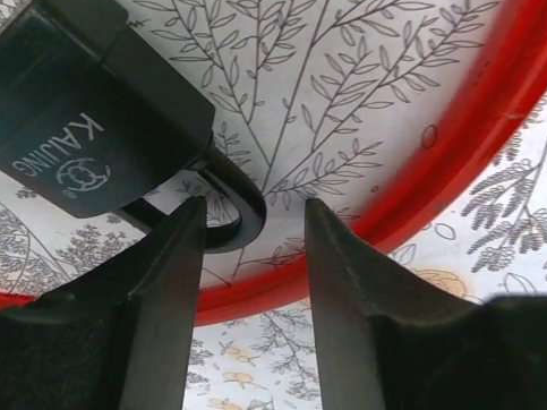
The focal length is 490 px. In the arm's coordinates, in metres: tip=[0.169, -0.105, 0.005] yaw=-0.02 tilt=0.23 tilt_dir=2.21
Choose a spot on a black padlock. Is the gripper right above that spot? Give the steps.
Black padlock: pixel (65, 104)
Going straight down, the gripper lands at: (255, 204)
Offset right in the picture ≈ -0.036 m
Offset up in the picture ≈ 0.051 m
Picture right, in the arm's axes = (cos(yaw), sin(yaw)) = (cos(-0.02), sin(-0.02)) = (1.000, -0.020)
Picture up, in the arm's axes = (-sin(yaw), cos(yaw)) = (0.020, 1.000)
Move = offset right × picture right + offset up × picture up = -0.036 × (1.000, -0.020) + 0.051 × (0.020, 1.000) = (-0.035, 0.052) m
Goal = tip + move = (0.169, -0.105) + (-0.035, 0.052) = (0.134, -0.053) m
Length of the move = √((-0.035)² + 0.052²) = 0.063 m
Lined up (within 0.02 m)? 0.063 ≥ 0.02, so no
